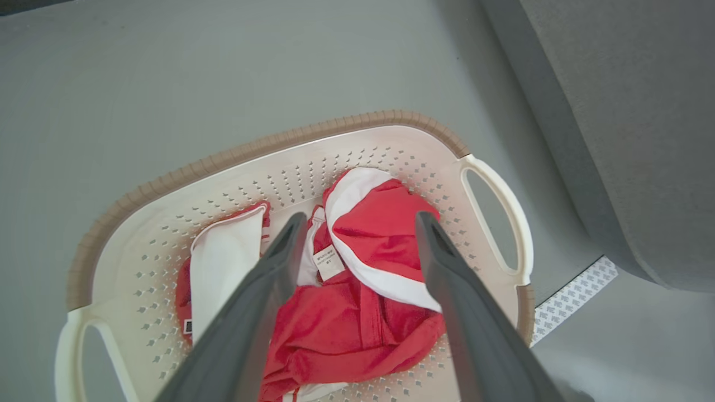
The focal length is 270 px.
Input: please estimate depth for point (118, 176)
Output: 272 mm
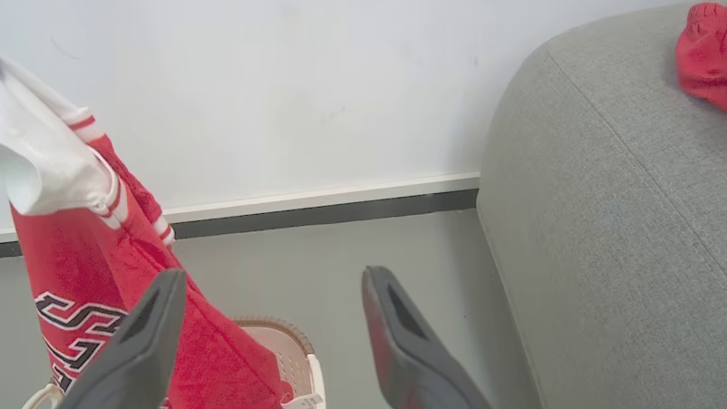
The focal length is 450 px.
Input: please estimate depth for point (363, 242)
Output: 747 mm
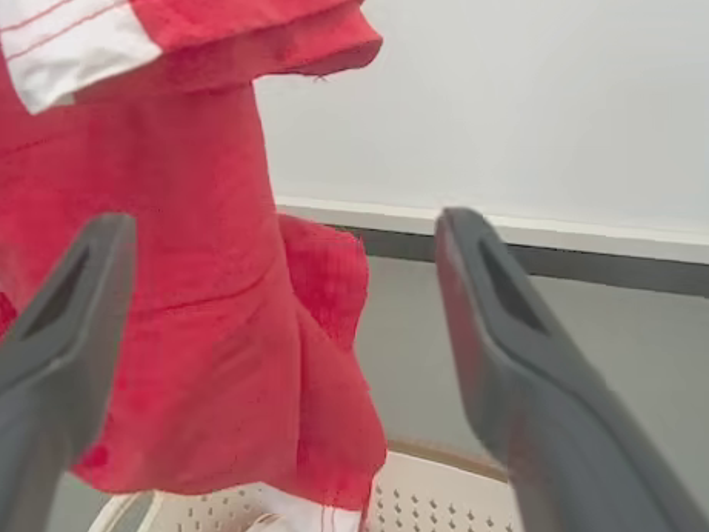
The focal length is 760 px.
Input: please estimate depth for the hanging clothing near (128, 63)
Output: 142 mm
